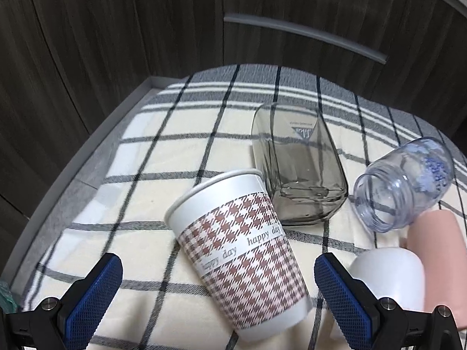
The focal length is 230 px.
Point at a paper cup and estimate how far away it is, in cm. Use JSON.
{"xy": [240, 254], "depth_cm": 11.8}
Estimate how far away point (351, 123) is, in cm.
26.1
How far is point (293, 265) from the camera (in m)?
0.126
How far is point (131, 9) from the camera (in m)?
0.690
